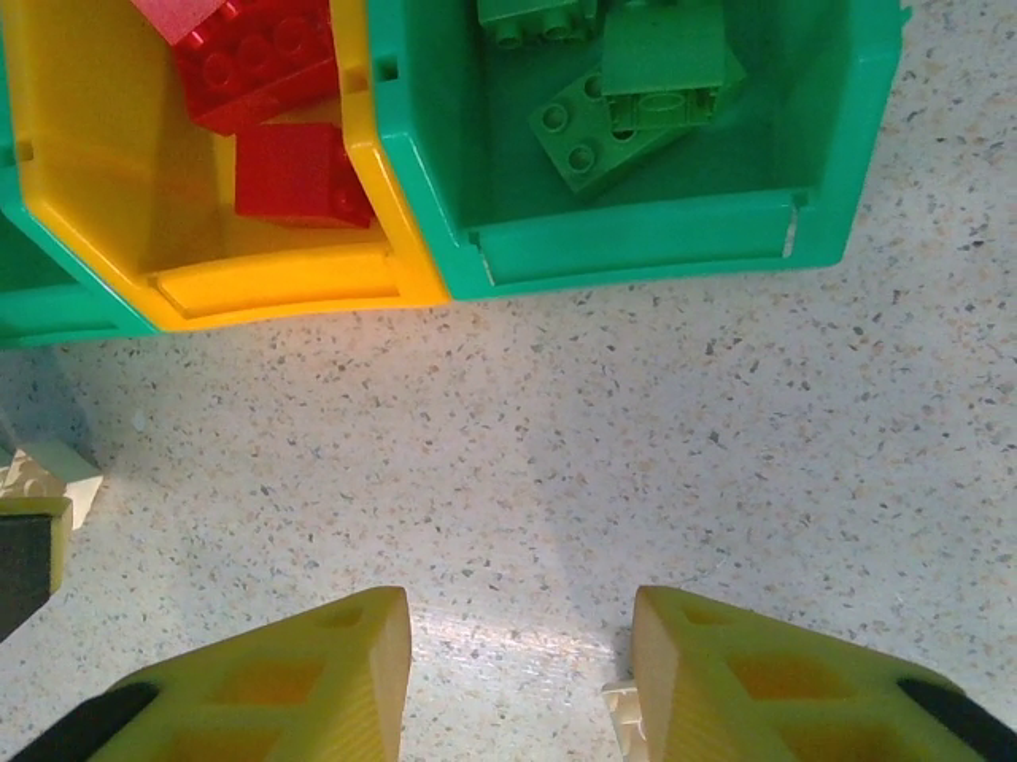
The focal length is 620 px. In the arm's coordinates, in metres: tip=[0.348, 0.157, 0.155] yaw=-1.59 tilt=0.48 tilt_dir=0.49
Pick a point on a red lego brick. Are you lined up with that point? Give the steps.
Red lego brick: pixel (259, 62)
Where the gripper would land: (614, 463)
Gap right in the image ≈ -0.124 m
Gap up in the image ≈ 0.149 m
Image right, in the arm's axes = (cos(yaw), sin(yaw)) = (cos(-1.59), sin(-1.59)) = (-0.019, -1.000)
Image up, in the arm's axes = (-sin(yaw), cos(yaw)) = (1.000, -0.019)
Move = gap right × image right + gap up × image up = -0.124 × (-0.019, -1.000) + 0.149 × (1.000, -0.019) = (0.151, 0.121) m
New position = tip + move = (0.348, 0.157) + (0.151, 0.121) = (0.499, 0.278) m
Length of the move = √(0.151² + 0.121²) = 0.193 m
Lined up (within 0.02 m)? 0.193 ≥ 0.02, so no
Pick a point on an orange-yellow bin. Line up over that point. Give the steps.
Orange-yellow bin: pixel (129, 181)
Where the gripper would land: (614, 463)
Gap right in the image ≈ -0.166 m
Gap up in the image ≈ 0.105 m
Image right, in the arm's axes = (cos(yaw), sin(yaw)) = (cos(-1.59), sin(-1.59)) = (-0.019, -1.000)
Image up, in the arm's axes = (-sin(yaw), cos(yaw)) = (1.000, -0.019)
Move = gap right × image right + gap up × image up = -0.166 × (-0.019, -1.000) + 0.105 × (1.000, -0.019) = (0.108, 0.164) m
New position = tip + move = (0.348, 0.157) + (0.108, 0.164) = (0.456, 0.321) m
Length of the move = √(0.108² + 0.164²) = 0.196 m
Lined up before the move (within 0.02 m)? 0.196 ≥ 0.02, so no
